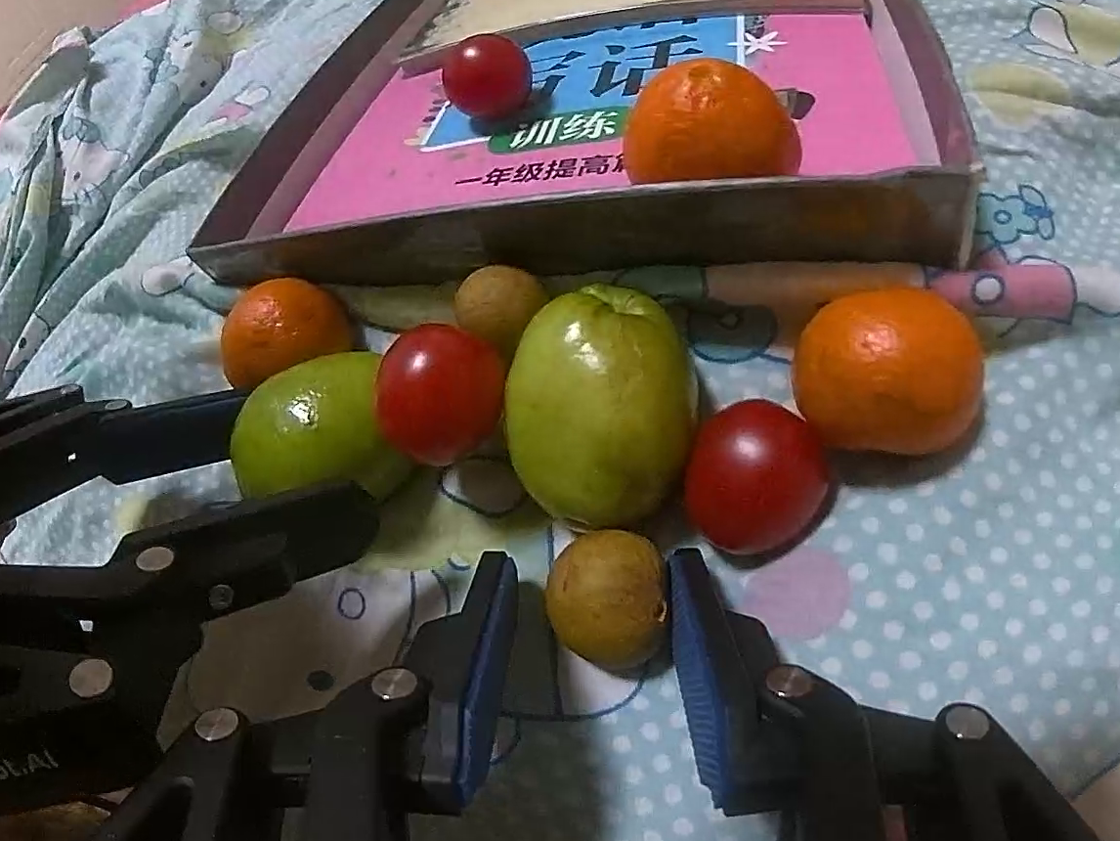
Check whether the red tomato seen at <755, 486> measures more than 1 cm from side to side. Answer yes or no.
yes
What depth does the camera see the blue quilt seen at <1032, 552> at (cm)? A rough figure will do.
9 cm
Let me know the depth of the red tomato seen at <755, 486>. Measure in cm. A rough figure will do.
11 cm
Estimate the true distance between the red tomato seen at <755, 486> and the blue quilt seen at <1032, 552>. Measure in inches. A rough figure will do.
2 in
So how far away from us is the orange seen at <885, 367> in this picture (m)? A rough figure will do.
0.10 m
